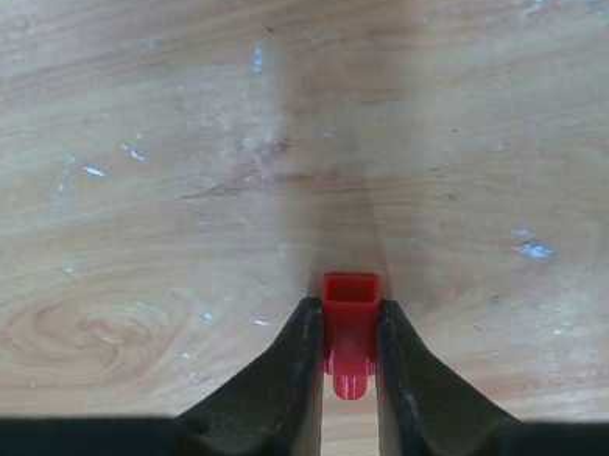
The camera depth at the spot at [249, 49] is 12 centimeters.
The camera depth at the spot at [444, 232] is 14 centimeters.
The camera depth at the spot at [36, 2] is 12 centimeters.
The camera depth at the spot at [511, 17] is 11 centimeters.
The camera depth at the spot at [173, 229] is 14 centimeters.
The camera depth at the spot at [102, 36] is 12 centimeters.
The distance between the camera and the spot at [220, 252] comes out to 15 centimeters.
